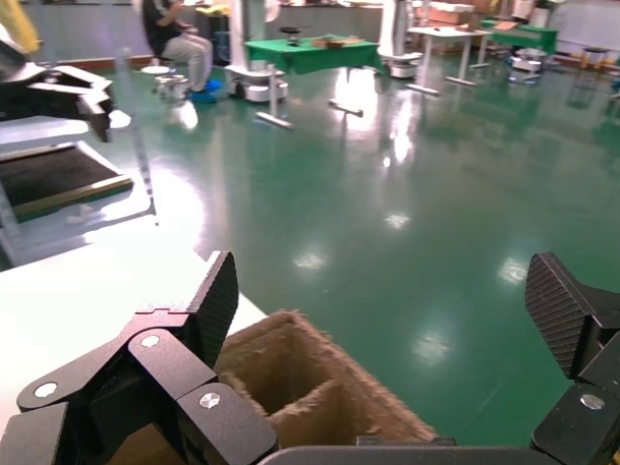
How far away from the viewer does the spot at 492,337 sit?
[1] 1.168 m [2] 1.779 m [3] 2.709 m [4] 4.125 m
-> [2]
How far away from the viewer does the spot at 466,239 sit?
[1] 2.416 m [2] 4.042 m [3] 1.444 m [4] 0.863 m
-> [1]
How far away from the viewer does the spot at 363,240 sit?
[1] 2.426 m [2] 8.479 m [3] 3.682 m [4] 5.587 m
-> [1]
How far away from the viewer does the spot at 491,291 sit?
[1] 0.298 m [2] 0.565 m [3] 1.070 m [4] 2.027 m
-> [4]
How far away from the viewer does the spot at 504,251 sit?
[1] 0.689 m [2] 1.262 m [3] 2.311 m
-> [3]
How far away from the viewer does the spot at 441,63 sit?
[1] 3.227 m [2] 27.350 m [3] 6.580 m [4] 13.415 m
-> [3]
